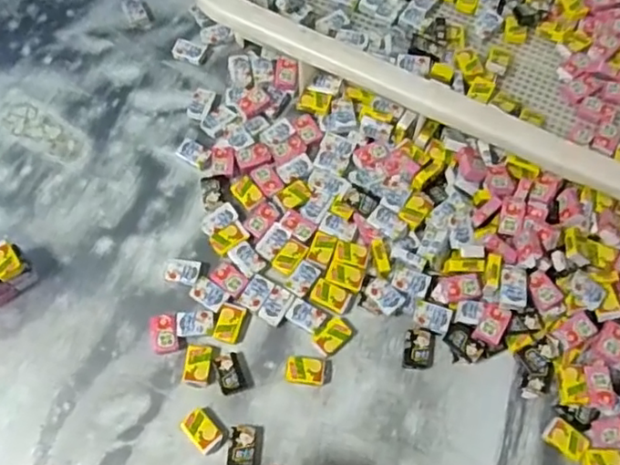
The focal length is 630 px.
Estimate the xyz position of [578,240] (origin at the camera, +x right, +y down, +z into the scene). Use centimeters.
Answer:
(19.3, 0.6, 44.8)

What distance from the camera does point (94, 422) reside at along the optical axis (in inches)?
16.31

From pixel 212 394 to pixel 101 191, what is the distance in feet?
0.605

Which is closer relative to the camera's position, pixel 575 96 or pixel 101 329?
pixel 101 329

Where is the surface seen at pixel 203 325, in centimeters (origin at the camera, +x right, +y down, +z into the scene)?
(-7.4, 6.5, 43.6)

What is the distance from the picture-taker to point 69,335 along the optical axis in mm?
439

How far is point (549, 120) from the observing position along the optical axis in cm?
49.7

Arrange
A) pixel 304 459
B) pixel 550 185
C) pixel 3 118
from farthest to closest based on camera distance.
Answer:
pixel 3 118, pixel 550 185, pixel 304 459

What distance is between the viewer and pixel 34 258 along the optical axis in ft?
1.511

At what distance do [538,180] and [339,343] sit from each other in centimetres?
19.4

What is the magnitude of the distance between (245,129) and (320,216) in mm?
98

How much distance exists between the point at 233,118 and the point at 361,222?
137 mm

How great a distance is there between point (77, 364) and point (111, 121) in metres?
0.200

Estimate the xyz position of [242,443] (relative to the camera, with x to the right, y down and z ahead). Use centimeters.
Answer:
(-4.4, 13.6, 40.4)

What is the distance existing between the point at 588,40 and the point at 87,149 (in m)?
0.422

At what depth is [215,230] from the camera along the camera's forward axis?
18.34 inches

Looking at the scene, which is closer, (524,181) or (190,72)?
(524,181)

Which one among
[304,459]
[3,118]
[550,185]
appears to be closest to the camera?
[304,459]

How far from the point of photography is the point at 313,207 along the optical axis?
475mm

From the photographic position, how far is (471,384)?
1.412ft

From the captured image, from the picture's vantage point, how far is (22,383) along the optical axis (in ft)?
1.393

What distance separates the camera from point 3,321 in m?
0.442

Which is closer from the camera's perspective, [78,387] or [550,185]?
[78,387]
